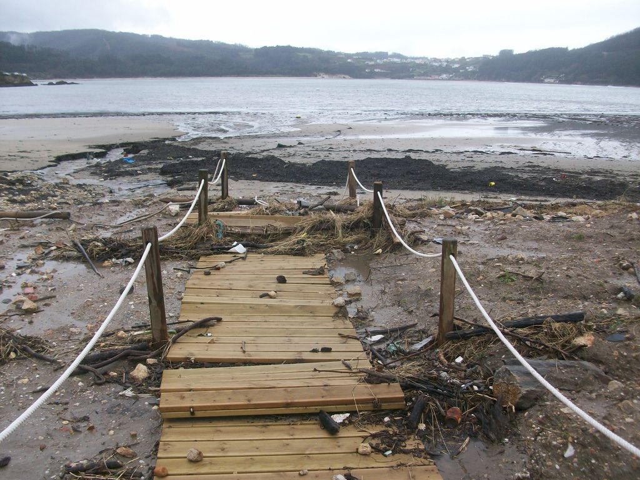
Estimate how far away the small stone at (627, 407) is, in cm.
314.6
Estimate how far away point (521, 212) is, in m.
9.211
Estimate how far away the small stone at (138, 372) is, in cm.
405.1
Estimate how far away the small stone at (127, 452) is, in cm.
313.3
